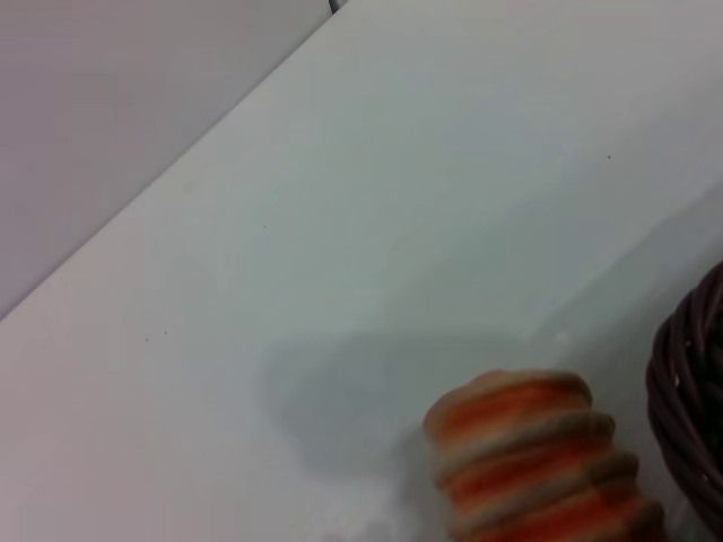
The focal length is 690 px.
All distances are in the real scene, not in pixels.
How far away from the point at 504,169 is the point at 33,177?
0.18 meters

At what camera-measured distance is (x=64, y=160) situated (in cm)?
27.4

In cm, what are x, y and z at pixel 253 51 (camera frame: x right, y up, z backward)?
(-4.4, 9.9, -30.7)

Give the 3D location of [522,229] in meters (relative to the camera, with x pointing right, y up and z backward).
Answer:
(0.063, 0.017, -0.257)

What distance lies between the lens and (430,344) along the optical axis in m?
0.25

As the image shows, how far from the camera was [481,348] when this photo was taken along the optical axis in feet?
0.79

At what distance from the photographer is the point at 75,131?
269 millimetres

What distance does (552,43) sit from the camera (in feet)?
0.95

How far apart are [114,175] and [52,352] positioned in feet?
0.26

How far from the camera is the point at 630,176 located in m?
0.26

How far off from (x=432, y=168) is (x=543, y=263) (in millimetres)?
60

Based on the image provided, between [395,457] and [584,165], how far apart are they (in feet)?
0.43

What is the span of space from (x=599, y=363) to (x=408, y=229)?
85 millimetres

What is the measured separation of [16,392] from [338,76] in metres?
0.19

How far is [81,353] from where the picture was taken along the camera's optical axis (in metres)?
0.28

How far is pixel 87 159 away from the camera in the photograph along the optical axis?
0.28 m

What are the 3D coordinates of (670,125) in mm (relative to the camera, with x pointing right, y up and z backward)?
(119, 56, -261)

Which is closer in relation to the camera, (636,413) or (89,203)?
(636,413)

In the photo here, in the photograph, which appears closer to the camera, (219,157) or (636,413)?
(636,413)

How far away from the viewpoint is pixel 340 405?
24.5cm
